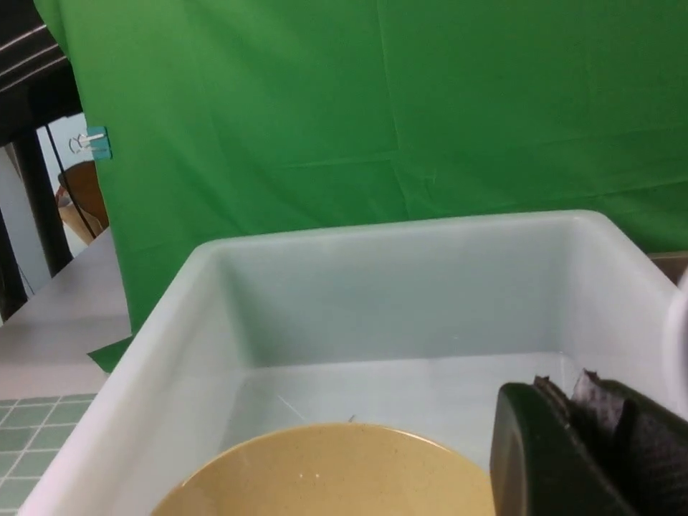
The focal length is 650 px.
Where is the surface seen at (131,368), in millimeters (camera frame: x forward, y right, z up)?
(450, -150, -78)

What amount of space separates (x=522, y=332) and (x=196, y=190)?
369 millimetres

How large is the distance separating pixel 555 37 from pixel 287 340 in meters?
0.391

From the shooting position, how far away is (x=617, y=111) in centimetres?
63.0

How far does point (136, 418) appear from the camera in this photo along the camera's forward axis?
42.3 cm

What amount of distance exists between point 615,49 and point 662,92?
61 millimetres

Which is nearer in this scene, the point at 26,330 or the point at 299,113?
the point at 299,113

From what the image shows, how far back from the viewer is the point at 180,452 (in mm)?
480

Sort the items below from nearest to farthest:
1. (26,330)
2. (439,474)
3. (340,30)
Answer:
(439,474)
(340,30)
(26,330)

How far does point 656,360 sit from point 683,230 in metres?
0.229

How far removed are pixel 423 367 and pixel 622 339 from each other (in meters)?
0.193

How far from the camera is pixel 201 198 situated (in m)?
0.682

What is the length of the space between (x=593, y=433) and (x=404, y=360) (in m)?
0.590

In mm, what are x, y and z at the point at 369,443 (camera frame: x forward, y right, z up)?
(444, 17, -128)

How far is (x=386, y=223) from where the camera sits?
26.48 inches

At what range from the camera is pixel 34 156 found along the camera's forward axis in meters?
1.251

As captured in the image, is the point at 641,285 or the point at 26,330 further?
the point at 26,330

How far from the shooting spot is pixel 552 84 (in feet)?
2.044

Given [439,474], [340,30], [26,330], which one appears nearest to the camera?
[439,474]

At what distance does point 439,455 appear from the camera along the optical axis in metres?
0.424

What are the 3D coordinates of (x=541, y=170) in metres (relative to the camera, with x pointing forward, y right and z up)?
(0.655, 0.195, 0.086)

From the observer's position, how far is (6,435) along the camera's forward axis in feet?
2.081

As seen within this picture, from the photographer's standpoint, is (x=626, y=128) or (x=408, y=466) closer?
(x=408, y=466)
